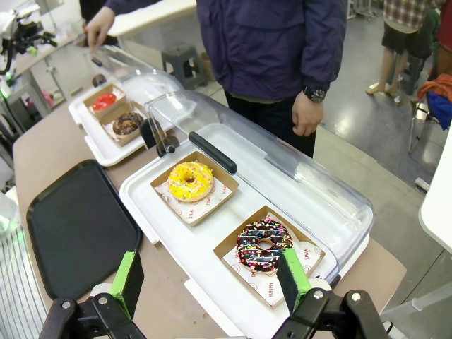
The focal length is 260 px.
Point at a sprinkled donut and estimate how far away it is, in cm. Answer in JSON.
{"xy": [269, 231], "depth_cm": 41.8}
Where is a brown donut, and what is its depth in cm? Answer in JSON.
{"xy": [128, 123], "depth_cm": 67.9}
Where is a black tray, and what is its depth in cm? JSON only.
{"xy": [82, 229], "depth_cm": 51.2}
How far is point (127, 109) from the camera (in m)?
0.749
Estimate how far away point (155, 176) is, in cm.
56.8
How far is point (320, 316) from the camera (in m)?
0.079
